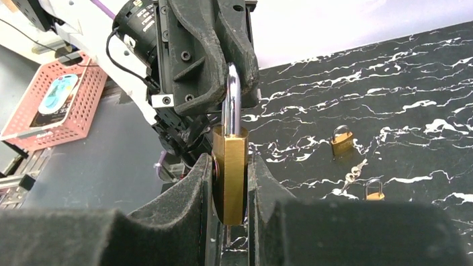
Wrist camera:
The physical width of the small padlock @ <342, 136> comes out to 0.04 m.
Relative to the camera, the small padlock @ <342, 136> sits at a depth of 0.47 m.
